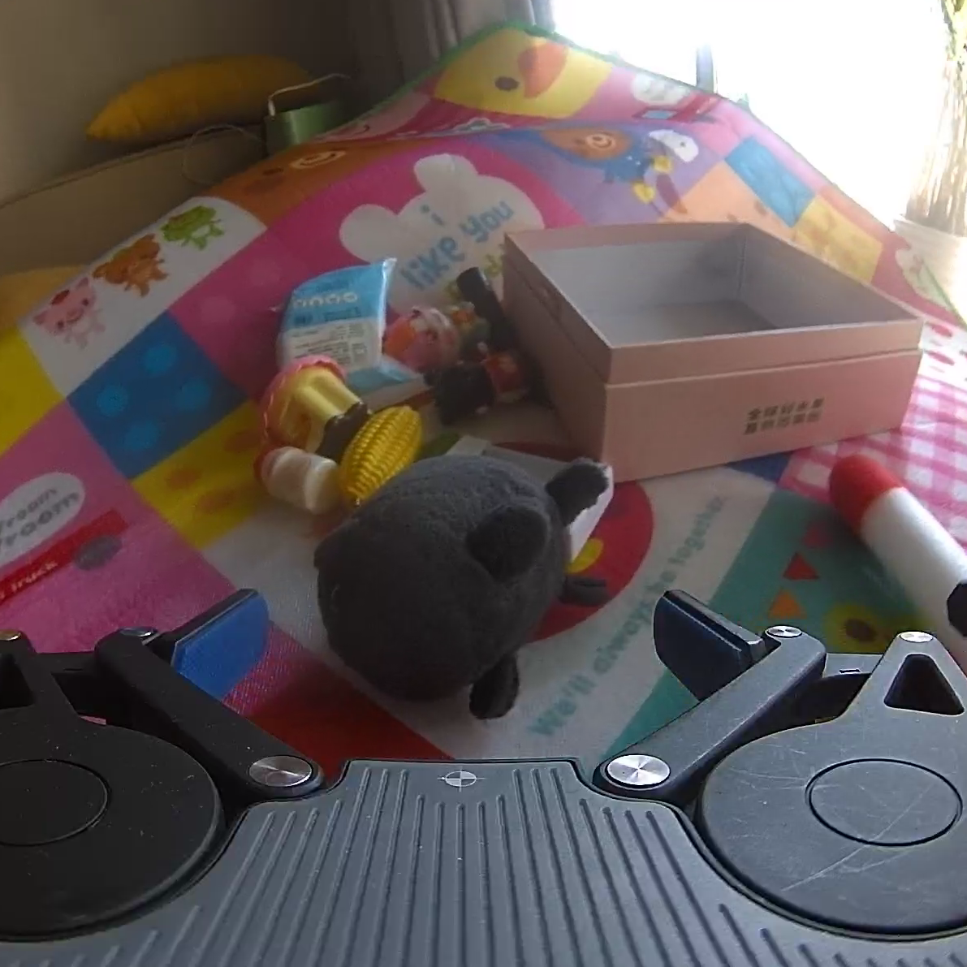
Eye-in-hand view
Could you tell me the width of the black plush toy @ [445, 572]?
Roughly 63 mm
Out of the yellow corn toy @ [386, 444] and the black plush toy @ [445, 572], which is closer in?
The black plush toy
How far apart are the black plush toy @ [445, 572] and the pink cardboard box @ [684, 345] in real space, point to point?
Roughly 146 mm
